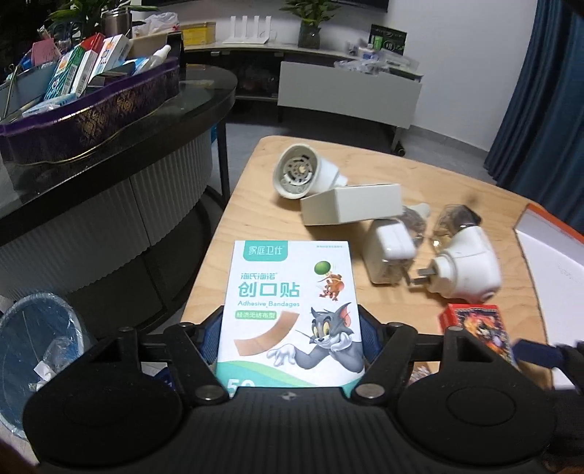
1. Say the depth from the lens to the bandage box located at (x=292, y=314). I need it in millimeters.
131
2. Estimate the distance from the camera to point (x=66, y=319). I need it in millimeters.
280
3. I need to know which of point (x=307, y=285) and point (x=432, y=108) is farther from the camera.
point (x=432, y=108)
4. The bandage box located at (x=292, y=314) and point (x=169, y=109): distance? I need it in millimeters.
321
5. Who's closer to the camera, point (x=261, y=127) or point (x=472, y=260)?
point (x=472, y=260)
